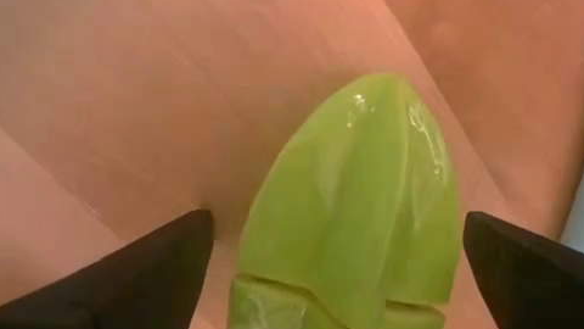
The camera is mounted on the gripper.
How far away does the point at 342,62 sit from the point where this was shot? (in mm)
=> 103 mm.
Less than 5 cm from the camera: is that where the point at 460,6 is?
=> No.
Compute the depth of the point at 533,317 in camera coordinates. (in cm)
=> 8.1 cm.
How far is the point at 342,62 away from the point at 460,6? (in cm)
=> 3.5 cm.
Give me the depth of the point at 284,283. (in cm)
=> 8.5 cm.
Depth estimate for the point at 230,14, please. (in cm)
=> 9.8 cm.
